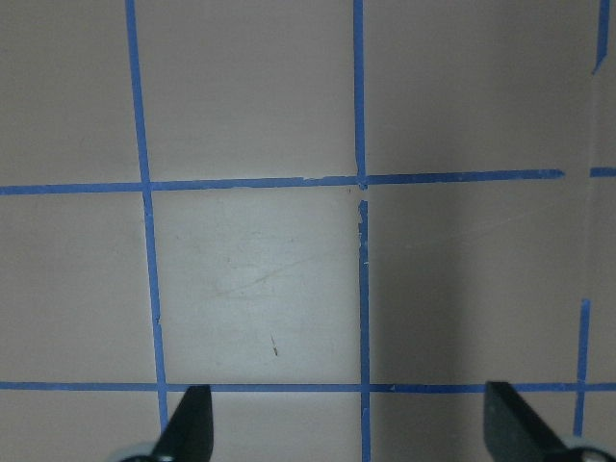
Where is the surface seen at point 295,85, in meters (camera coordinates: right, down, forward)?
(-0.016, -0.156, 0.472)

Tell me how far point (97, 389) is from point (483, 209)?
0.496 m

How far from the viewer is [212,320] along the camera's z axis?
51.7 cm

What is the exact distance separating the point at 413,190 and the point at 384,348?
0.598ft

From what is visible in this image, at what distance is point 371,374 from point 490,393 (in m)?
0.391

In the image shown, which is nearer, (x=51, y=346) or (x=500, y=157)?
(x=500, y=157)

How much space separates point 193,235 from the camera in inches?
19.82

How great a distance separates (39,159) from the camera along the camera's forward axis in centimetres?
50.2

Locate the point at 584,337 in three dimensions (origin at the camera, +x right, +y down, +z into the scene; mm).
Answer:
(302, 115, 490)

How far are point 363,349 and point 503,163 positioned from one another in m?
0.255

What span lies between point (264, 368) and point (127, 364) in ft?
0.540

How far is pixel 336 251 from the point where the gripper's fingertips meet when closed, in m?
0.338

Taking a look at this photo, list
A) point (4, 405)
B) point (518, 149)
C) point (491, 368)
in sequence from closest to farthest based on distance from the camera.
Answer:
point (518, 149)
point (491, 368)
point (4, 405)

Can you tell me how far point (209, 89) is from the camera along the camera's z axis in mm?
478

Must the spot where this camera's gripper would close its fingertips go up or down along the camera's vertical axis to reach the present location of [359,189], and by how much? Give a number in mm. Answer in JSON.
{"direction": "up", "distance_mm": 105}

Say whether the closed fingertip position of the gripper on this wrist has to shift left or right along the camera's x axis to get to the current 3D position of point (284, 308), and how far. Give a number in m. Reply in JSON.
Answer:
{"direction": "left", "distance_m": 0.042}

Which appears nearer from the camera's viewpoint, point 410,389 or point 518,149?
point 518,149

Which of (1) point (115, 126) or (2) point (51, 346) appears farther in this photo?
(2) point (51, 346)

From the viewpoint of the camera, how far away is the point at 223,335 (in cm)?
51.9

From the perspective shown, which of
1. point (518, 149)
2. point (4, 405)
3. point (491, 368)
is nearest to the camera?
point (518, 149)

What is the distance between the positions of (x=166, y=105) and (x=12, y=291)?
29.0 cm

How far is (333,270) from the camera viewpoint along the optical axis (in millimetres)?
499

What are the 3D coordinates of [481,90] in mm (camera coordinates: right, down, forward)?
(176, -146, 460)

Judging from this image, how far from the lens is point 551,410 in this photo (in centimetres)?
50.5

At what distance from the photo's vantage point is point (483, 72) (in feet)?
1.500

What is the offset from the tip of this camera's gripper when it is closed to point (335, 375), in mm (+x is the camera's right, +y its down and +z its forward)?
(16, 108, 357)

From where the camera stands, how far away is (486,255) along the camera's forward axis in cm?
48.4
